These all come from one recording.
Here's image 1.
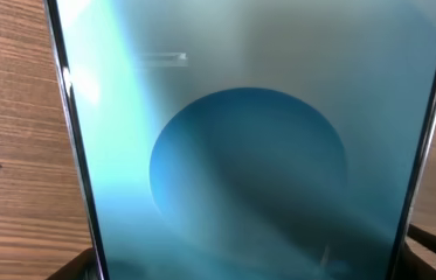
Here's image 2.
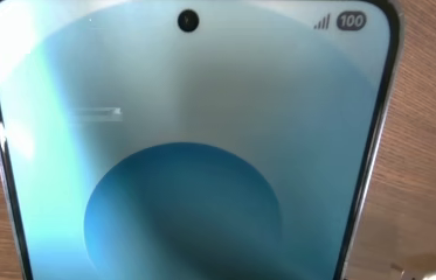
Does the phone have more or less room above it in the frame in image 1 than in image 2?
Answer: Less
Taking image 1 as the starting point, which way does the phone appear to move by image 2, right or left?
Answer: Left
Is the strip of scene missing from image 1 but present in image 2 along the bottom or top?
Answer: Top
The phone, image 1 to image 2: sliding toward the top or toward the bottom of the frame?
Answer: Toward the bottom
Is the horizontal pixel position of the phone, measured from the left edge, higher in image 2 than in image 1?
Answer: No
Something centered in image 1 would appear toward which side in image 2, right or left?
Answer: Left
